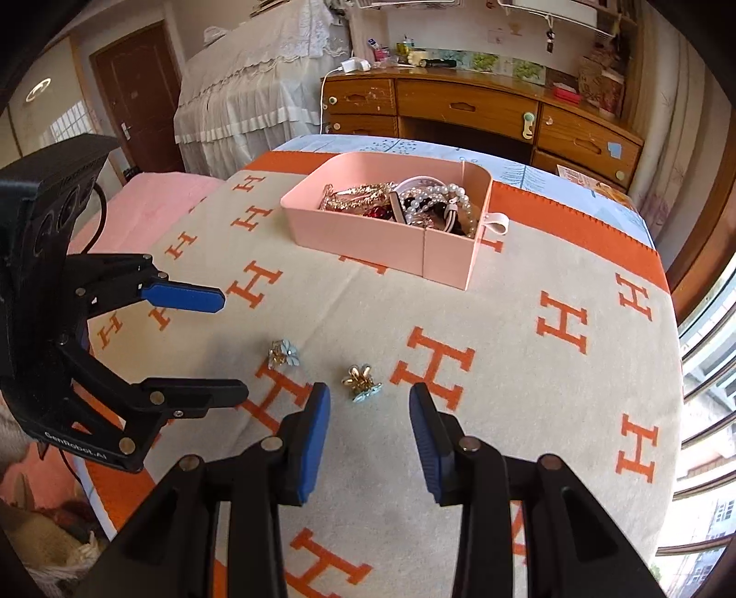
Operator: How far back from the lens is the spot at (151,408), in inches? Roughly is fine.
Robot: 3
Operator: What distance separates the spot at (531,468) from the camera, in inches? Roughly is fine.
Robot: 3
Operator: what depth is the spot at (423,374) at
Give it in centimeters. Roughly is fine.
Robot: 17
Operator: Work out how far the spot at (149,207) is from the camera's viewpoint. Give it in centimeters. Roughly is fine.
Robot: 76
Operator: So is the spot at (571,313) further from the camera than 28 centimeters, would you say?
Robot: nope
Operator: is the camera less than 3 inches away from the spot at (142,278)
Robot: nope
